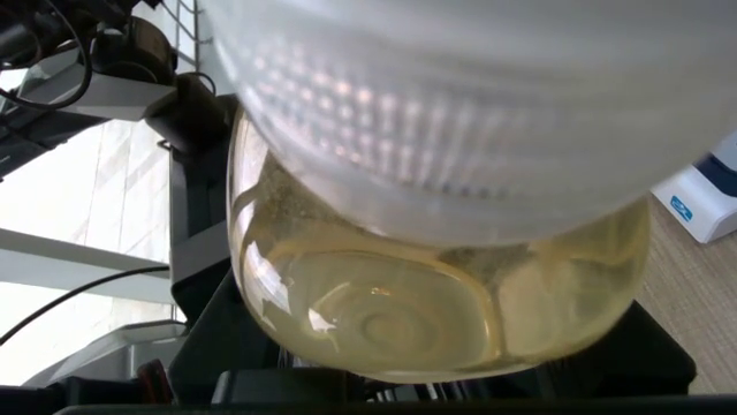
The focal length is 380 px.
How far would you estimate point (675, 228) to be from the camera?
28.1 centimetres

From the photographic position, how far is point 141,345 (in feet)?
1.188

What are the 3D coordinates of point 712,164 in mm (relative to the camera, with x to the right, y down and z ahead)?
(222, -26, 241)

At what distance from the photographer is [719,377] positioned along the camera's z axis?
0.241m

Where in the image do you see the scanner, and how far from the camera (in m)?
(703, 202), 0.236 m

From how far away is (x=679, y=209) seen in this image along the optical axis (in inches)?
10.01

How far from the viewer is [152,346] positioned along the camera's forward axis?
367 mm

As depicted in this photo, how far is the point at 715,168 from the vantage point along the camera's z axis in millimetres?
239

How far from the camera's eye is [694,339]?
25.3 centimetres

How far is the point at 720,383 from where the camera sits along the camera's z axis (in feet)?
0.788

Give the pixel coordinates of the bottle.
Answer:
(438, 265)

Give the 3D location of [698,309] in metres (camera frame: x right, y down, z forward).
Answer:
(0.229, 0.073, 0.258)
